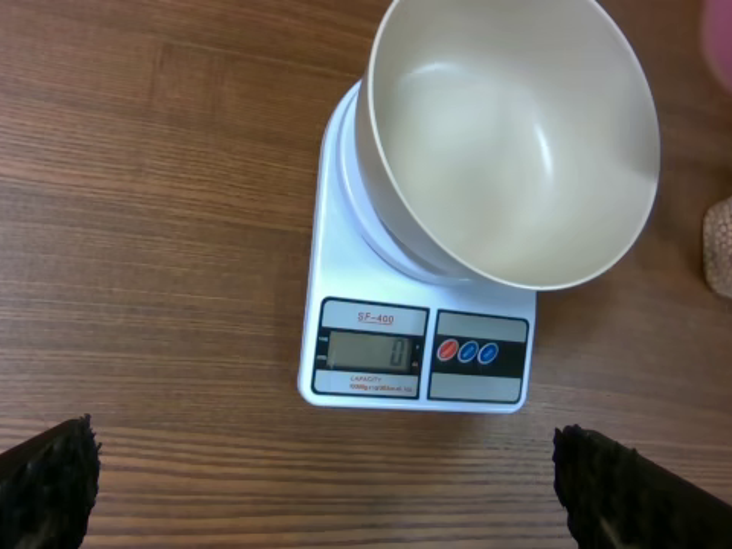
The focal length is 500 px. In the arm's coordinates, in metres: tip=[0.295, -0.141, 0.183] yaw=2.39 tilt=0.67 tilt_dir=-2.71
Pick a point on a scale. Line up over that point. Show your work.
Scale: at (417, 333)
Where the gripper would land: (234, 384)
Offset right in the picture ≈ 0.104 m
Offset up in the picture ≈ 0.031 m
Picture right, in the arm's axes = (cos(yaw), sin(yaw)) = (cos(2.39), sin(2.39)) = (-0.731, 0.683)
Picture up, in the arm's axes = (-sin(yaw), cos(yaw)) = (-0.683, -0.731)
Move = offset right × picture right + offset up × picture up = 0.104 × (-0.731, 0.683) + 0.031 × (-0.683, -0.731) = (-0.097, 0.048) m
Target = tip + move = (0.295, -0.141) + (-0.097, 0.048) = (0.198, -0.093) m
Distance to move = √((-0.097)² + 0.048²) = 0.108 m
Lined up before moving (within 0.02 m)? 0.108 ≥ 0.02, so no
